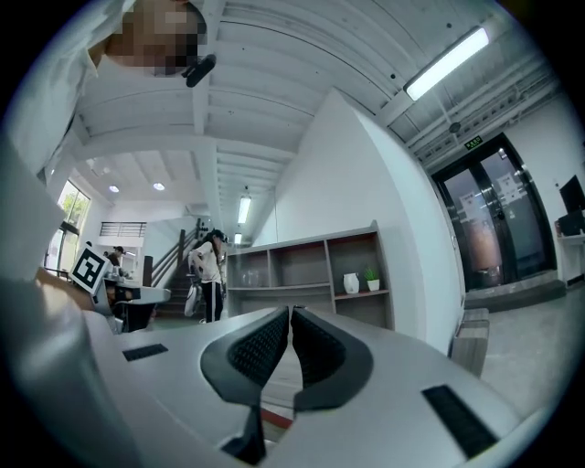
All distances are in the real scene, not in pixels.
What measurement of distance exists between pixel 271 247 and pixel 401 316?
78.0 cm

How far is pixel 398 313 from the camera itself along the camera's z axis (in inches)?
21.45

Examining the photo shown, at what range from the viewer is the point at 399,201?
1.927 ft

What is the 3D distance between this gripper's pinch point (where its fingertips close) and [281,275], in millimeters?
719

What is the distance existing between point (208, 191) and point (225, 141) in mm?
1126

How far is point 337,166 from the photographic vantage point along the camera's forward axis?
101.8 centimetres

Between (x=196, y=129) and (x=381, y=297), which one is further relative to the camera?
(x=196, y=129)

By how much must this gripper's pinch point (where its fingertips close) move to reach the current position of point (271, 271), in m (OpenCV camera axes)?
(-0.108, 0.132, 0.606)

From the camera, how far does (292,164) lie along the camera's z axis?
73.39 inches

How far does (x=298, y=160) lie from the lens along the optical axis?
1.704 meters

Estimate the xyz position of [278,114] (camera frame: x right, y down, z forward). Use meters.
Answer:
(-0.181, -1.450, 1.313)

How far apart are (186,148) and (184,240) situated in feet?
12.573

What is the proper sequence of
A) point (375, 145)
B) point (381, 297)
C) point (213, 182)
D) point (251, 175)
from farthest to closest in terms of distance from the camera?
point (251, 175), point (213, 182), point (375, 145), point (381, 297)

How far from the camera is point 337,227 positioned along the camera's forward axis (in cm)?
101.7

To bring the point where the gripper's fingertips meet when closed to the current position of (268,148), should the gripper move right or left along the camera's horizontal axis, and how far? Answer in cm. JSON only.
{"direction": "left", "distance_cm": 31.8}

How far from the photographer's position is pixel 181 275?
3329mm

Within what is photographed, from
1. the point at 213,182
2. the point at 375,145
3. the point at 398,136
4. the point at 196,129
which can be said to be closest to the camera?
the point at 375,145

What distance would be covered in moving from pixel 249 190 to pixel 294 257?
2.339 m

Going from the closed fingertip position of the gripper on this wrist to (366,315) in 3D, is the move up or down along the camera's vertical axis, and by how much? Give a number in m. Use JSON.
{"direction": "down", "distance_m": 0.350}

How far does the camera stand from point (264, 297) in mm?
803

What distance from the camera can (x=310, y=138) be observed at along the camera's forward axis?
4.682ft

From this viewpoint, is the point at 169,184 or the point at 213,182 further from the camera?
the point at 169,184

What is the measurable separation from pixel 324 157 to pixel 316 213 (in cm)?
54.2

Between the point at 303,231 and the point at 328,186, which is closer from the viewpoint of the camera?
the point at 328,186

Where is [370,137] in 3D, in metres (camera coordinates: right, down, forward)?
(0.503, -0.651, 0.718)

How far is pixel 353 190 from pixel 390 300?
0.708 meters

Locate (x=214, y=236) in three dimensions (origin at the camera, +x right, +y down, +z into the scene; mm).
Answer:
(-1059, -10, 1696)
